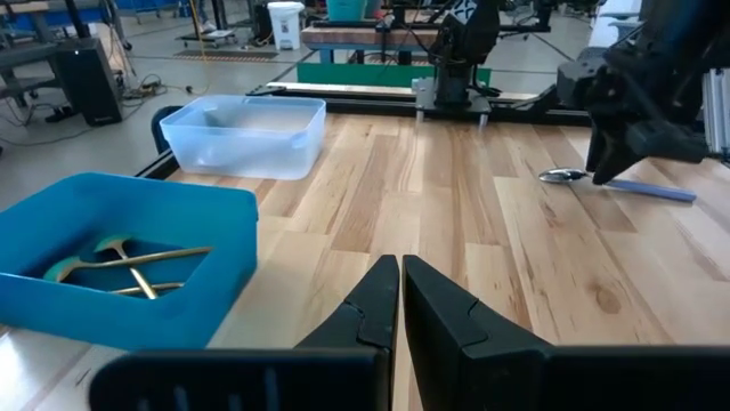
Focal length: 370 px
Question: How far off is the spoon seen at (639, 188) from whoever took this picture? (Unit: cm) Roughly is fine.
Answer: 44 centimetres or so.

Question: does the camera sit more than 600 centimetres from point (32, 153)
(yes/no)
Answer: No.

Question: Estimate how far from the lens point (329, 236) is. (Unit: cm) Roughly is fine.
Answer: Estimated at 37 centimetres.

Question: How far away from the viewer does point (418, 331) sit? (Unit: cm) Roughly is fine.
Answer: Maybe 8 centimetres.

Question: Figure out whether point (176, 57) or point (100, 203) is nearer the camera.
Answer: Should be point (100, 203).

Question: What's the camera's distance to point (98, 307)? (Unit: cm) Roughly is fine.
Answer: About 23 centimetres from the camera.

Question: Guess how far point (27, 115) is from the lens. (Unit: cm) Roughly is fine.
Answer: Close to 305 centimetres.

